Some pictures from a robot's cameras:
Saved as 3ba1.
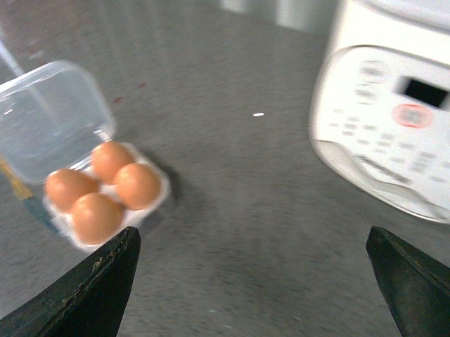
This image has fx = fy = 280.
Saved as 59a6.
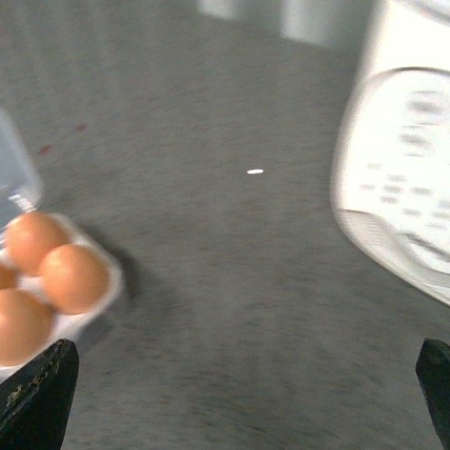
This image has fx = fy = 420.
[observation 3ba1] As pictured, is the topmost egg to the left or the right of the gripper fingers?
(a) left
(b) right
(a) left
